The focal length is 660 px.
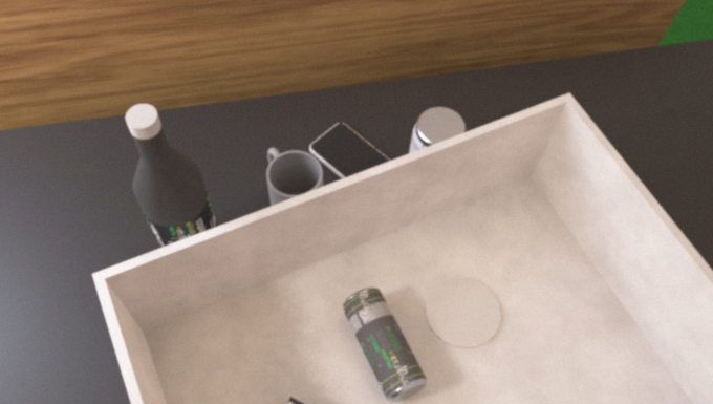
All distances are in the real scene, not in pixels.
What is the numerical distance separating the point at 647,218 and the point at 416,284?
11.38 inches

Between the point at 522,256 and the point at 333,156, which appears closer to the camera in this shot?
the point at 522,256

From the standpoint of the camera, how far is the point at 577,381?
0.81 metres

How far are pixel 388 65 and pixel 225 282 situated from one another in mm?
607

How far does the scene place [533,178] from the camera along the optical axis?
962 millimetres

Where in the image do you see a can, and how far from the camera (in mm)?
(384, 344), 771 mm

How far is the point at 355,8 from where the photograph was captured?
1112 millimetres

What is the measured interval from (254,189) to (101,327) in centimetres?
27.8

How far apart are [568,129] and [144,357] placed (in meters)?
0.58

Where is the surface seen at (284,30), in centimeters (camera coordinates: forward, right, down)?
(112.2, -12.2, -29.0)

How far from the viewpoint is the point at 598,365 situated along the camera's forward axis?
2.697ft

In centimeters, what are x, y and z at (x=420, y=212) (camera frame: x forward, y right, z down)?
(89.8, 8.8, 1.4)

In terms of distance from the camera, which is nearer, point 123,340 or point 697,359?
point 123,340

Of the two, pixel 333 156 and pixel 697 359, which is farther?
pixel 333 156

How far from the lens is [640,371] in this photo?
0.82 metres

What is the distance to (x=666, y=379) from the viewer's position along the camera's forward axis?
81.7cm

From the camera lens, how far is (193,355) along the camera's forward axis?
80.9 centimetres

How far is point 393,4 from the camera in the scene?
112.0 cm

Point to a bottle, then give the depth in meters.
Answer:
(167, 182), 0.685 meters
